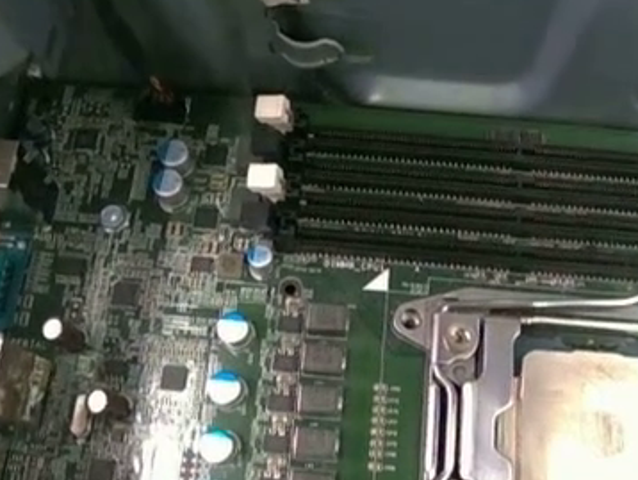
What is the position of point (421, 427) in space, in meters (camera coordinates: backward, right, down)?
(-0.173, 0.026, 0.047)

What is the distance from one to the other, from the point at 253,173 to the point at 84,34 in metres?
0.057

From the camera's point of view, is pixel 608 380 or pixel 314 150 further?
pixel 314 150

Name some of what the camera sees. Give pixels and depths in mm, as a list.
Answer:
- cpu cover [457,405]: 171 mm

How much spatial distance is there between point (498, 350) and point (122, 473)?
0.097 metres

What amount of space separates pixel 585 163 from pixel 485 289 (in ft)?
0.157

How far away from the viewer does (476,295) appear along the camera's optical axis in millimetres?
184

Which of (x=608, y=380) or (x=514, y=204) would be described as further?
(x=514, y=204)

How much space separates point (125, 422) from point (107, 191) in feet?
0.207

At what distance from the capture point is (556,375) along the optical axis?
0.170 metres

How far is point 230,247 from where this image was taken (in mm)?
192

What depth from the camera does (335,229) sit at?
19.1cm

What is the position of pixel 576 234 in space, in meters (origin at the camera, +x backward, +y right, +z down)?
(-0.188, 0.070, -0.001)

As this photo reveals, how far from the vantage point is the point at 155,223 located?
195mm

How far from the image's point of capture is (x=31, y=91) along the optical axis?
0.211 m

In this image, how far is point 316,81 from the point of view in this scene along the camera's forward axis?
0.203 metres

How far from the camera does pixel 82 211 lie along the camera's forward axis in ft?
0.648
